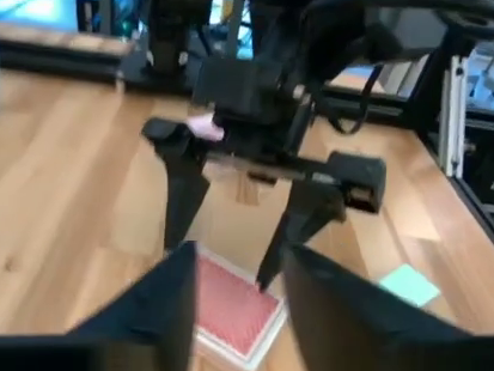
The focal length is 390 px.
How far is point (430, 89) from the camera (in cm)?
50.8
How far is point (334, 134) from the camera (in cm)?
50.1
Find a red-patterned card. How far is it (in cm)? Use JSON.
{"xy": [243, 312], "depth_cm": 25.5}
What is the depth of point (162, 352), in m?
0.06
